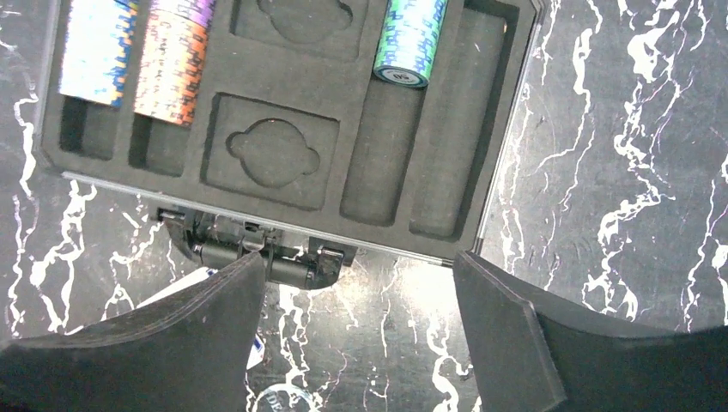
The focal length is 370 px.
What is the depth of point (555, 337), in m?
0.072
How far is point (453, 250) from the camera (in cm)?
27.4
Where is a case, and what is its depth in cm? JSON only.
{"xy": [322, 152], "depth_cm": 27.6}
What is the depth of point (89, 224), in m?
0.321
